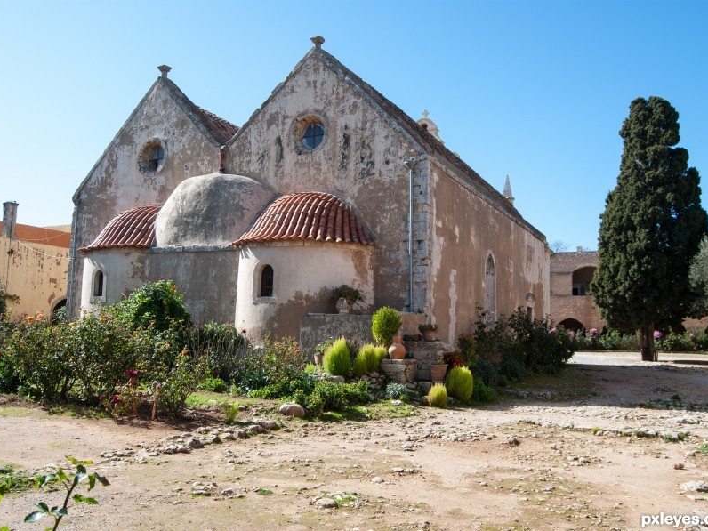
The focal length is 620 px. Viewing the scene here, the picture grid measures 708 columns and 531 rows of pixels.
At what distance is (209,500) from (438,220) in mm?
11732

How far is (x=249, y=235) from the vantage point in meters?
15.7

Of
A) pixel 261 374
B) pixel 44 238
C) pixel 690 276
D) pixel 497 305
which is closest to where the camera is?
pixel 261 374

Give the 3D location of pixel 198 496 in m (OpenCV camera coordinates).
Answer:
(-1.41, 2.10, 5.59)

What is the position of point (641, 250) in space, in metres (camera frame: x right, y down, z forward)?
(12.97, -0.68, 28.15)

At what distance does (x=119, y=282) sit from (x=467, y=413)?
10935 millimetres

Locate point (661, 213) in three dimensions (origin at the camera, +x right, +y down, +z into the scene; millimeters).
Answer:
(13740, -2349, 27925)

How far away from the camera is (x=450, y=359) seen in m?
13.8

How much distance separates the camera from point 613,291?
95.6ft

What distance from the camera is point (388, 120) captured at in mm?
16250

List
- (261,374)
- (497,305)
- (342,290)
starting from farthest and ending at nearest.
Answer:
(497,305)
(342,290)
(261,374)

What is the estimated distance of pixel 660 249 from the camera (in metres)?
28.0

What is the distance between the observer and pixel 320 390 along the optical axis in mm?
10945

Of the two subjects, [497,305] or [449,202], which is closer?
[449,202]

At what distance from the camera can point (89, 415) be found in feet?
31.0

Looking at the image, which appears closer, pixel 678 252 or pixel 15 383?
pixel 15 383

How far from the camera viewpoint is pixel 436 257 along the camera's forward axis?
623 inches

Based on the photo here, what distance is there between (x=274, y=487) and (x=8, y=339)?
7.67 metres

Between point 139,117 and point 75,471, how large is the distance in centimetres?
1701

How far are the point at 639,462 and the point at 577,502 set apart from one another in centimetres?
243

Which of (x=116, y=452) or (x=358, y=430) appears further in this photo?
(x=358, y=430)

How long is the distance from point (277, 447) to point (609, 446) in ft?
15.2

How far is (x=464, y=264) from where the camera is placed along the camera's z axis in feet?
59.0
